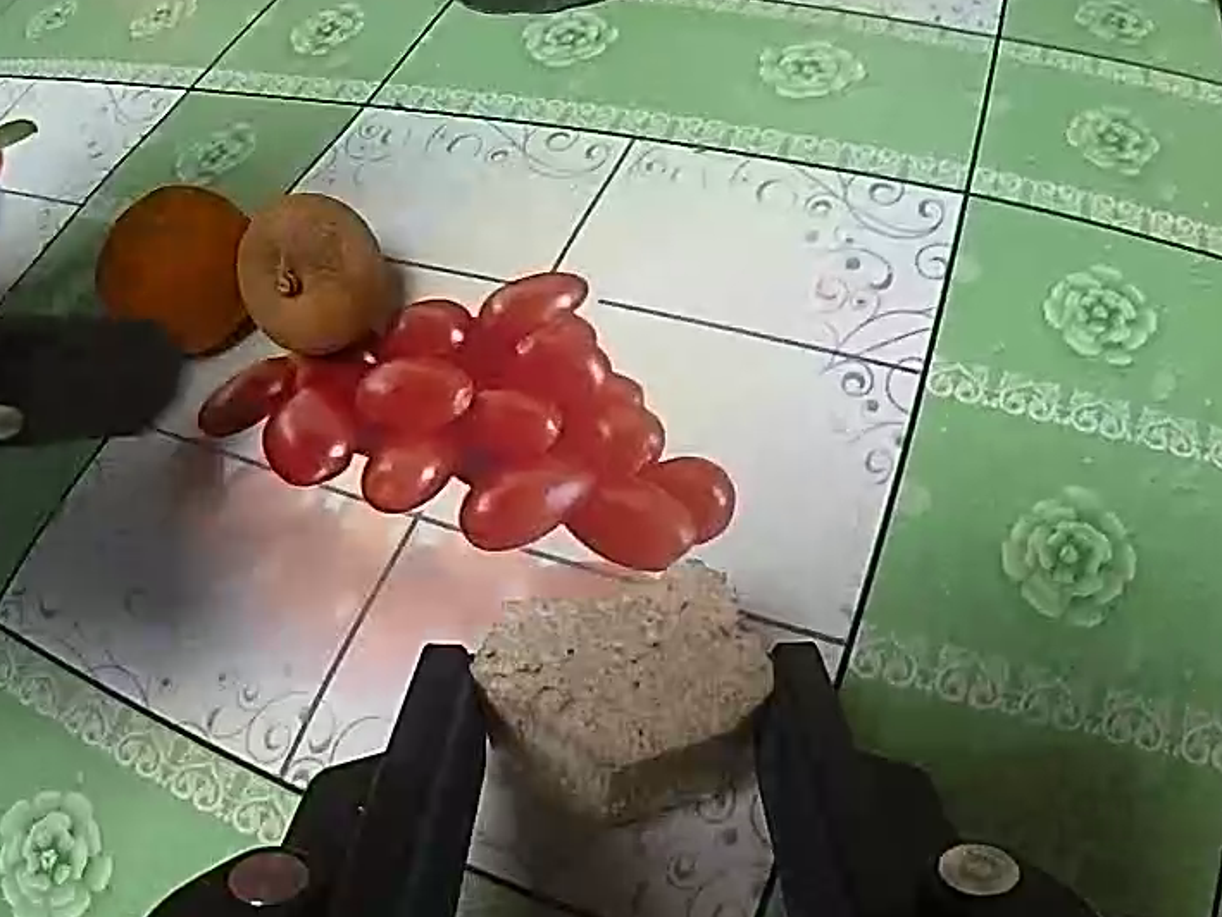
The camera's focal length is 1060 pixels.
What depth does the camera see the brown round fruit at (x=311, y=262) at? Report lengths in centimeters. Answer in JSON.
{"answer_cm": 17}
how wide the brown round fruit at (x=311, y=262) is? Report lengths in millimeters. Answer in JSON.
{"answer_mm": 24}
